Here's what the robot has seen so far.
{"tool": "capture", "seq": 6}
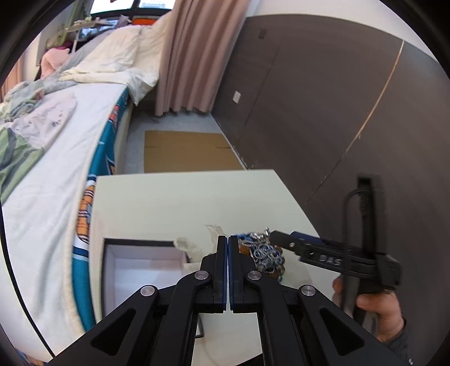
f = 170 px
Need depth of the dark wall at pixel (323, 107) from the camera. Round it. 25 in
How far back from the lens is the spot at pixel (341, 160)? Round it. 24 in
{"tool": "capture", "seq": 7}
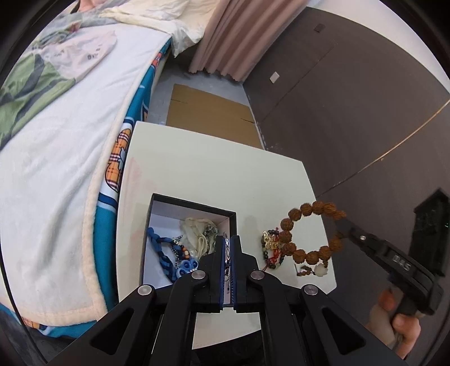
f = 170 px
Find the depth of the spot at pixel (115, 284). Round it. 7 in
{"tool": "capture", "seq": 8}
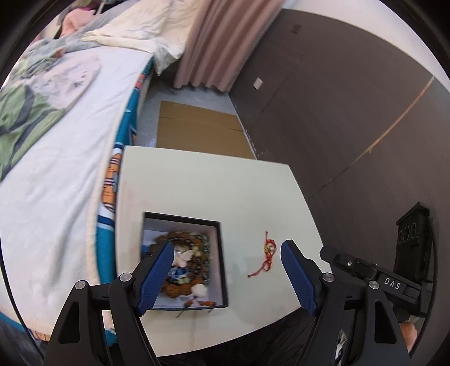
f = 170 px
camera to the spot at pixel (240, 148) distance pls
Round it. 48 in
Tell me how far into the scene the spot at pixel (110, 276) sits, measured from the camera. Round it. 7 in
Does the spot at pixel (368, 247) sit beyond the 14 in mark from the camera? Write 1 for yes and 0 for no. 1
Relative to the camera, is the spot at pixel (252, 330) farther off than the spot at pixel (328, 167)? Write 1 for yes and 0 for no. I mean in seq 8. 0
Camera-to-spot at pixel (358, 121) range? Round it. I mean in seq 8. 22 in
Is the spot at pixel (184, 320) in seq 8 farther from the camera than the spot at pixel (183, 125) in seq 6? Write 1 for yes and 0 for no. 0
